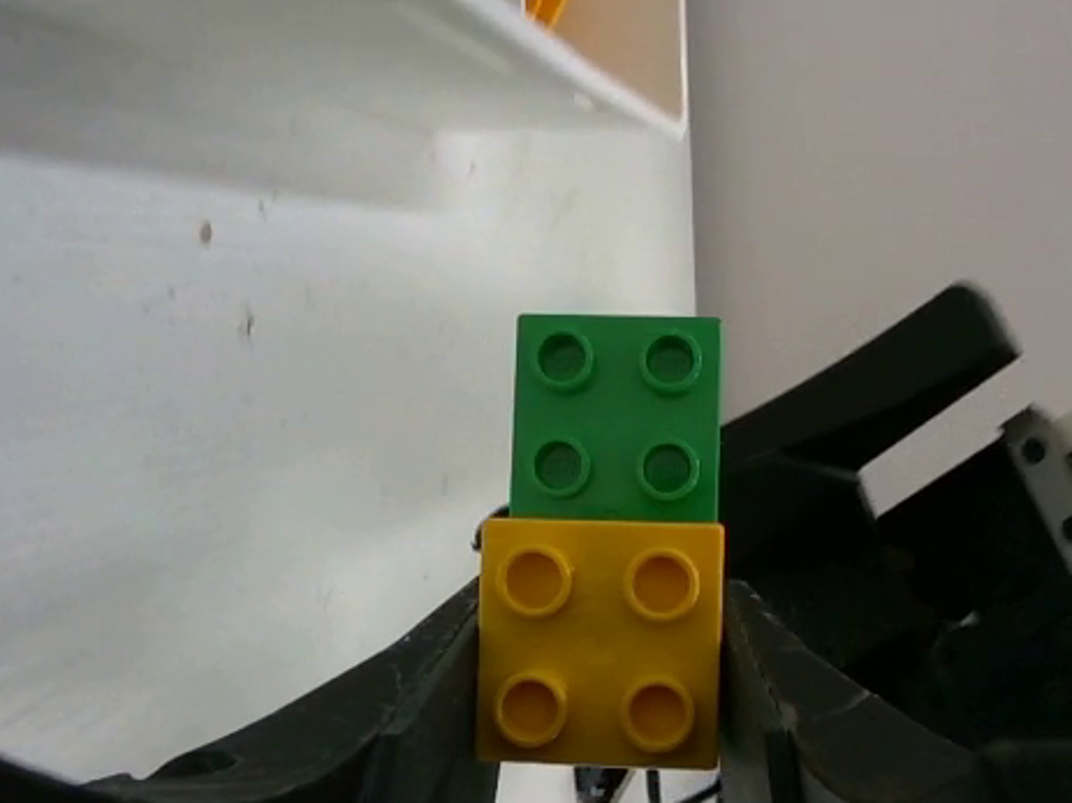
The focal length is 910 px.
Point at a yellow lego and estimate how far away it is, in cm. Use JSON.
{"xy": [600, 612], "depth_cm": 12.3}
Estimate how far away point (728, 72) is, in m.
0.758
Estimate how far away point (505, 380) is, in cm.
40.5
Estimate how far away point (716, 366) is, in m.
0.137
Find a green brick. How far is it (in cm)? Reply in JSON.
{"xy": [617, 392], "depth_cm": 13.7}
